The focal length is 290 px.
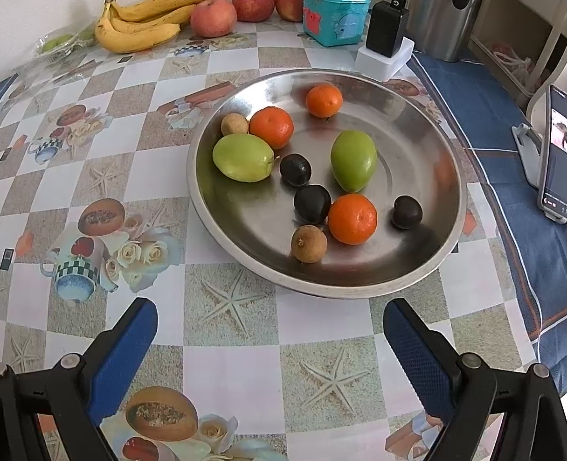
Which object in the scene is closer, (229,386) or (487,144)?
(229,386)

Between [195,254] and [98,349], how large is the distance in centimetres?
14.2

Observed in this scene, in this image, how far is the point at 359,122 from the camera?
27.3 cm

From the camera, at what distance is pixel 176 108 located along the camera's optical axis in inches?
11.10

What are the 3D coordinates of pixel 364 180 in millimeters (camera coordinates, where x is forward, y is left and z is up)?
(217, -64, 39)

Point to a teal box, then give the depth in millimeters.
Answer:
(335, 15), 296 millimeters

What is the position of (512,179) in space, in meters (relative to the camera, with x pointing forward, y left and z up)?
(0.253, -0.271, 0.057)

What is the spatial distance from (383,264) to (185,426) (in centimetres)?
18.1

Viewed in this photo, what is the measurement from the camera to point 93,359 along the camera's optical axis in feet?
0.210

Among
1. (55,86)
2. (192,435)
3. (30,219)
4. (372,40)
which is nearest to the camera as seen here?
(192,435)

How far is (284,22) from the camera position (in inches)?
15.37

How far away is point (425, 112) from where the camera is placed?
242mm

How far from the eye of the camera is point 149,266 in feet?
0.662

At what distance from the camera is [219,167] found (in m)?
0.219

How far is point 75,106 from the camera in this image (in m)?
0.294

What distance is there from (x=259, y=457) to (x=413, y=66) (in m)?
0.478

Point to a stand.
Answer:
[528, 155]

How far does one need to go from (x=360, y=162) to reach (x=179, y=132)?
0.587ft

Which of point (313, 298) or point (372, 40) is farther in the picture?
point (372, 40)

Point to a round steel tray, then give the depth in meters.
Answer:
(452, 161), 0.217 meters
